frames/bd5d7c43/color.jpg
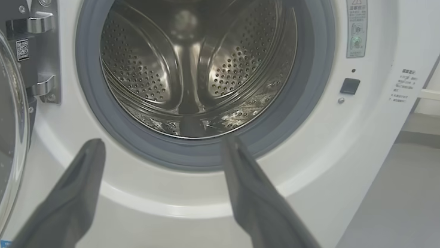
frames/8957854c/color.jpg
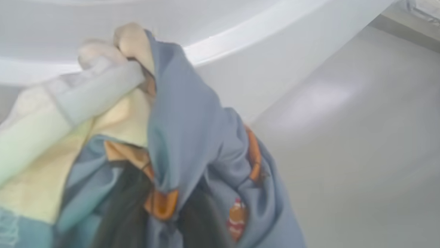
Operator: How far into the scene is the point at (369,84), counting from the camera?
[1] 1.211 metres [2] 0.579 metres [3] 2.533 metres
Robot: [1] 1.211 metres
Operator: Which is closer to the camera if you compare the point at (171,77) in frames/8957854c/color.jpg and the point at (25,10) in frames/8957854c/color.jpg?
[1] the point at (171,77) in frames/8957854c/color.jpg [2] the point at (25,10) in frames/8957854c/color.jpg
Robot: [1] the point at (171,77) in frames/8957854c/color.jpg
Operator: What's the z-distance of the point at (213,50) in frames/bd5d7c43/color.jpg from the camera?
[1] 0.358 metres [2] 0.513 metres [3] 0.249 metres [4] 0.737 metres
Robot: [4] 0.737 metres
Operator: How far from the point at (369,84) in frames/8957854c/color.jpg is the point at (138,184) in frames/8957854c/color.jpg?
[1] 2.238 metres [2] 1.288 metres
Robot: [2] 1.288 metres
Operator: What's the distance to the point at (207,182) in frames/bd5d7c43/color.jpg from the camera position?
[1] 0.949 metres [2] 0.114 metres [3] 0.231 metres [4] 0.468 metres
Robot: [4] 0.468 metres
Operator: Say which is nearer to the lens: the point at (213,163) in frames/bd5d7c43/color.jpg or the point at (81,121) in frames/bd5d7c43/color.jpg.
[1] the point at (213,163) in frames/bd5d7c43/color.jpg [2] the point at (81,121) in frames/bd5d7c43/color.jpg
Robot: [2] the point at (81,121) in frames/bd5d7c43/color.jpg
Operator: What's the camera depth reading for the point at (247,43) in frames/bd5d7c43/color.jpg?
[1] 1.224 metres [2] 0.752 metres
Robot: [2] 0.752 metres
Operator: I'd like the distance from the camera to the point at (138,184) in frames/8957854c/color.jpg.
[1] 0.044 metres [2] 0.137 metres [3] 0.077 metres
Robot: [3] 0.077 metres
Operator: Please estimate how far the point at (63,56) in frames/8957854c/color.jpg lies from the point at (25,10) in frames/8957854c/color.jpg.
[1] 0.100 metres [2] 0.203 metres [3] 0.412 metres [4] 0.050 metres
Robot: [4] 0.050 metres
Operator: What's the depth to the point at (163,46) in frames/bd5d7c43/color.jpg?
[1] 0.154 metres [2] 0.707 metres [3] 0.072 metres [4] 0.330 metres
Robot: [2] 0.707 metres
